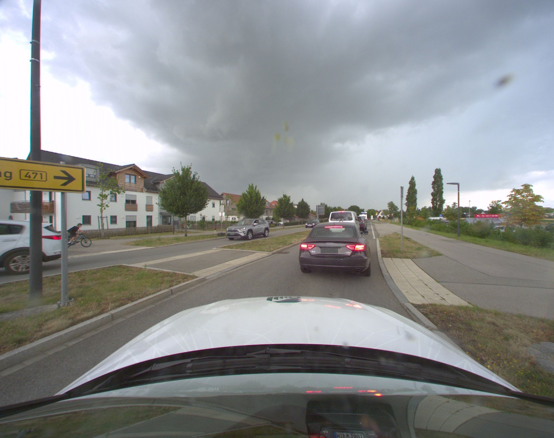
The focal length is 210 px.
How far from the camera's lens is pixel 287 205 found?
4151 centimetres

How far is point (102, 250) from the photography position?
460 inches

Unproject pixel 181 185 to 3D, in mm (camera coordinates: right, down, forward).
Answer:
(-9205, -2957, 19108)

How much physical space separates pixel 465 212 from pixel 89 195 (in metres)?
39.8

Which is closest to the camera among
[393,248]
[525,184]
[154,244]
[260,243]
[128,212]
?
[393,248]

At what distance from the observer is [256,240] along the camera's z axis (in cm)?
1429

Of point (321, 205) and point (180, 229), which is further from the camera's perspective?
point (321, 205)

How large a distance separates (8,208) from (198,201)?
95.6 feet

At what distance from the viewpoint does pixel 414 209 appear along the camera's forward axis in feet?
226

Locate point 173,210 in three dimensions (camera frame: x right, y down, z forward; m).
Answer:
(-9.74, -0.69, 18.71)

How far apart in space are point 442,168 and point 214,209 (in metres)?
70.9

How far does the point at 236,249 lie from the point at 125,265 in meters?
4.41

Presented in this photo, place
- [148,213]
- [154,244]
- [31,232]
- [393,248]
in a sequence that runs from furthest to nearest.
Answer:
1. [148,213]
2. [154,244]
3. [393,248]
4. [31,232]

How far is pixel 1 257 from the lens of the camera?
583 cm

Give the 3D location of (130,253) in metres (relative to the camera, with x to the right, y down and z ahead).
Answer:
(-7.51, 1.74, 10.37)

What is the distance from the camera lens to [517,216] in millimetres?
16645

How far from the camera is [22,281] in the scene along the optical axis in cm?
503

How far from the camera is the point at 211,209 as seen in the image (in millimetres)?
42986

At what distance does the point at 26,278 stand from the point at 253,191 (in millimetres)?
25627

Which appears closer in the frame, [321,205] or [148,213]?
[148,213]

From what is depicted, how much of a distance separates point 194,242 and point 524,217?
25.6 metres

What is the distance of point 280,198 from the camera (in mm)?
41761

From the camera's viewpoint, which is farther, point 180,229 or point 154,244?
point 180,229
